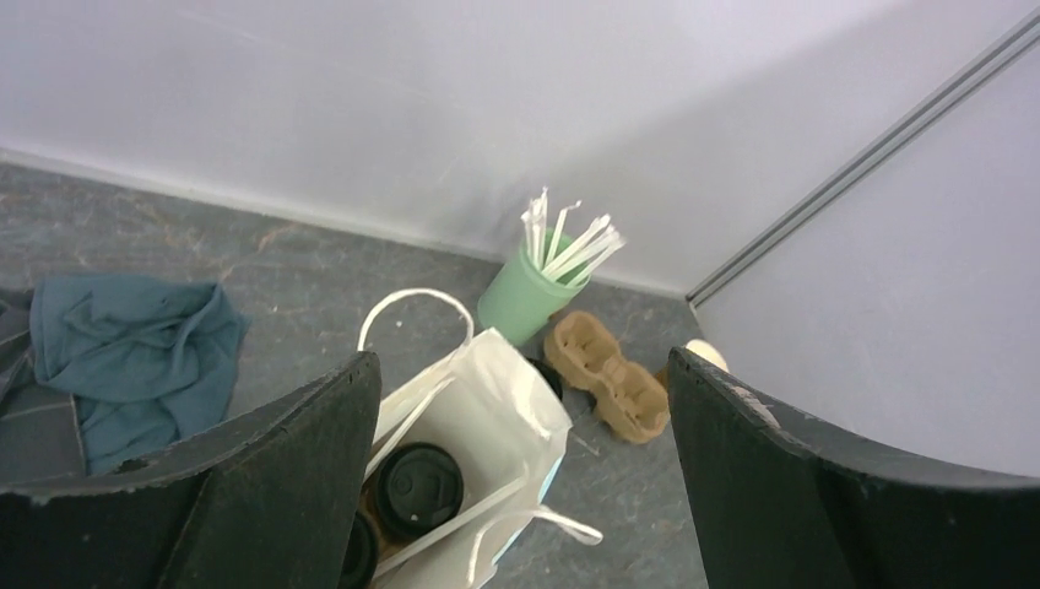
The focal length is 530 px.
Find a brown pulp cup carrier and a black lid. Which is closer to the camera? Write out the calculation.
Brown pulp cup carrier: at (583, 349), depth ≈ 82.5 cm
Black lid: at (421, 475), depth ≈ 50.4 cm
Compare the depths: 50.4 < 82.5
Closer to the camera: black lid
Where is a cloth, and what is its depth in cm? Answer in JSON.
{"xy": [139, 336], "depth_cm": 49.4}
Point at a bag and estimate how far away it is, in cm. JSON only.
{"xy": [478, 405], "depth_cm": 50.2}
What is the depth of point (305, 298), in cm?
68.3
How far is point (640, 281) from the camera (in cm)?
106.5
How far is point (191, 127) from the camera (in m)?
0.637
